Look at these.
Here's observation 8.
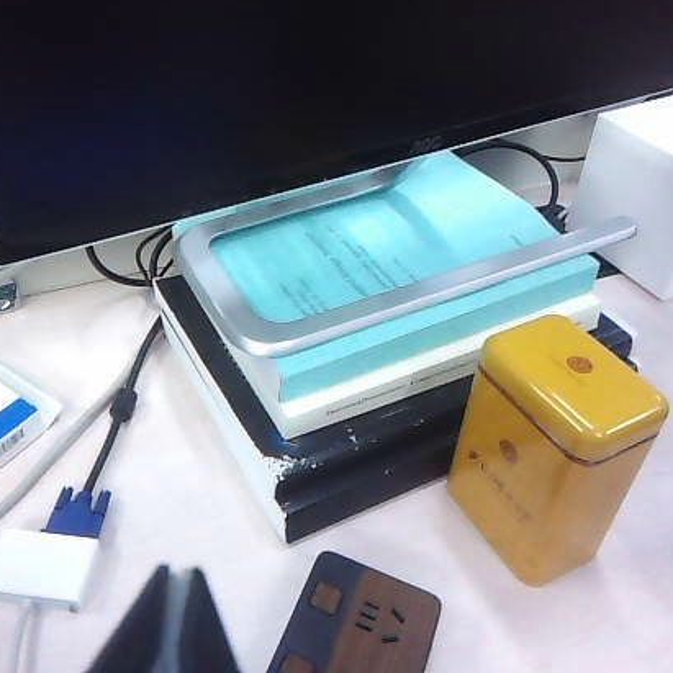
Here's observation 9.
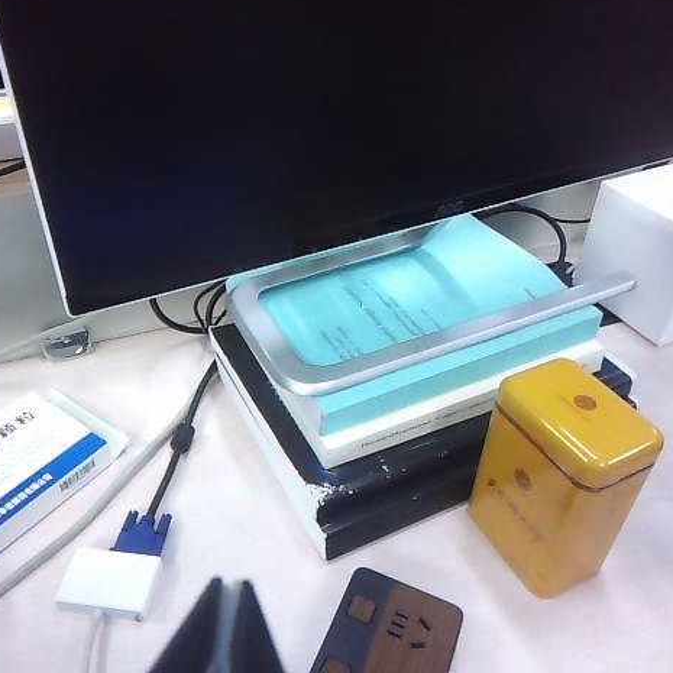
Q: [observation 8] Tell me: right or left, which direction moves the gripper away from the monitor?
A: right
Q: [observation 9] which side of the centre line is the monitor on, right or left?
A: left
